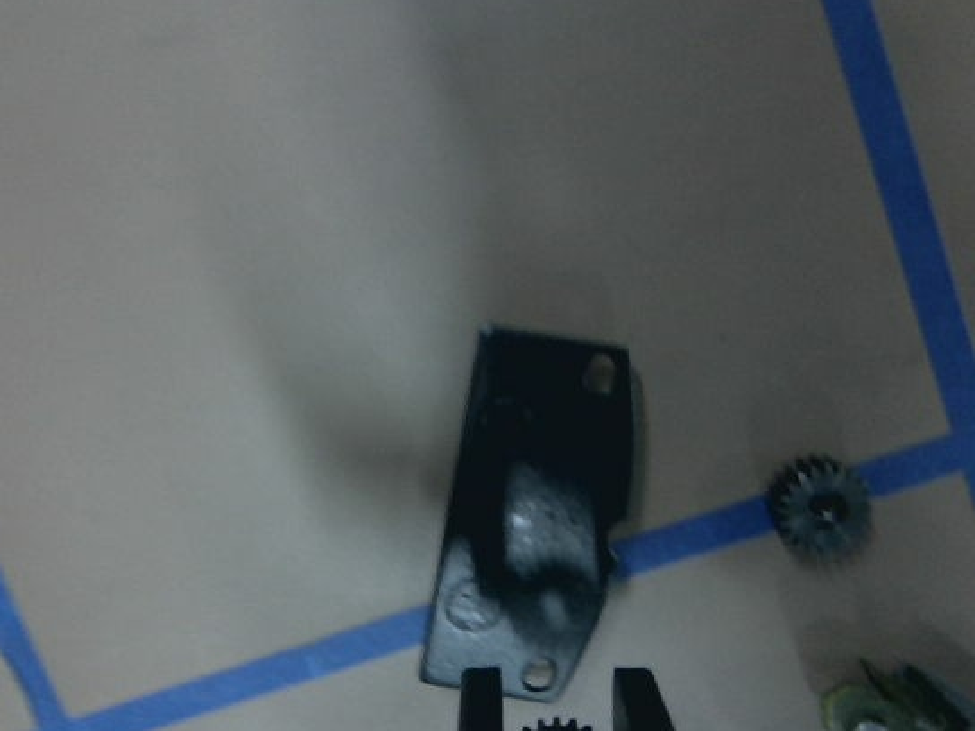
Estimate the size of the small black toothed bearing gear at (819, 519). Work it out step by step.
True span ≈ 2.5 cm
Edges: (819, 455), (819, 559)
Apparent span = 559 - 455 = 104 px
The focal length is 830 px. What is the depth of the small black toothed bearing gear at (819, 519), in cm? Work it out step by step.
Depth = focal length × true span / apparent span = 830 × 2.5 / 104 = 20.0 cm
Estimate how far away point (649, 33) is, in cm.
18.2
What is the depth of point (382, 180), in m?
0.19
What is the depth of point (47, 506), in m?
0.20
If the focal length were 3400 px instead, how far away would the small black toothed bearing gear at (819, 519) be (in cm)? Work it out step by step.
Depth = focal length × true span / apparent span = 3400 × 2.5 / 104 = 81.7 cm
